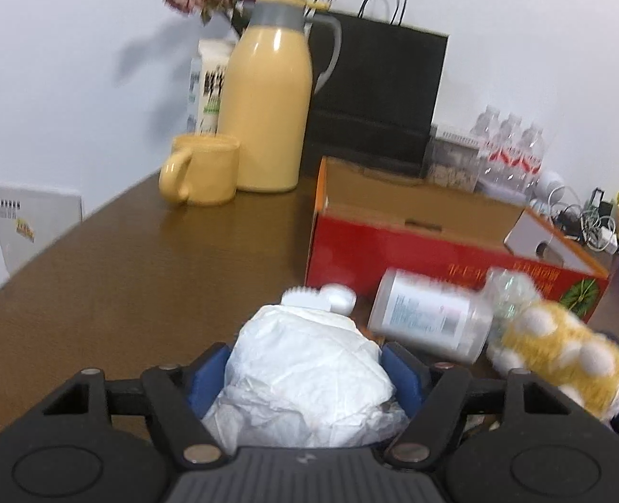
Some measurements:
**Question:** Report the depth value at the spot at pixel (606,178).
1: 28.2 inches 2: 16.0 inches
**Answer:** 1

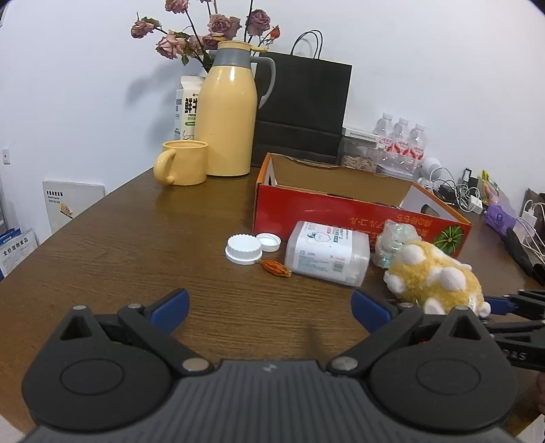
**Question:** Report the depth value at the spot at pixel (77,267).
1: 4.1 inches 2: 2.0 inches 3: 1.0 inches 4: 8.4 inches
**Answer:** 4

